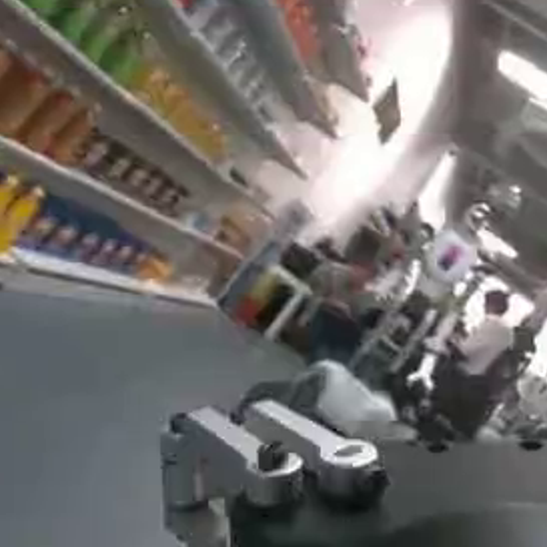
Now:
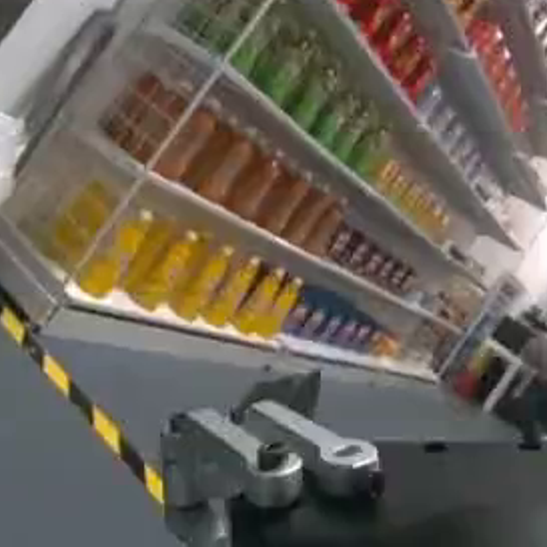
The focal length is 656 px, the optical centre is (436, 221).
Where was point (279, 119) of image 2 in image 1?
[7, 2]
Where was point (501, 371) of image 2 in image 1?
[286, 298]
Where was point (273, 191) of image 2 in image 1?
[1, 86]
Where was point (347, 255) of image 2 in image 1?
[104, 167]
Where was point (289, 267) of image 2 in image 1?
[27, 175]
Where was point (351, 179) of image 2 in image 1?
[107, 84]
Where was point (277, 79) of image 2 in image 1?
out of view
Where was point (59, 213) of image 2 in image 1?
out of view
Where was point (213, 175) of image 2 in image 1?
out of view
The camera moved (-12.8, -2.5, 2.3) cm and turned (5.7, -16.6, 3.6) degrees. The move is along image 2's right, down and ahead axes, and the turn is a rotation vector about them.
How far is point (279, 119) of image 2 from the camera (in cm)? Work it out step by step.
In image 1: (7, 2)
Lens distortion: too large to triangulate
Depth ~ 165.3 cm
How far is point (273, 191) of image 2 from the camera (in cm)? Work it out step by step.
In image 1: (1, 86)
Lens distortion: too large to triangulate
Depth ~ 186.8 cm
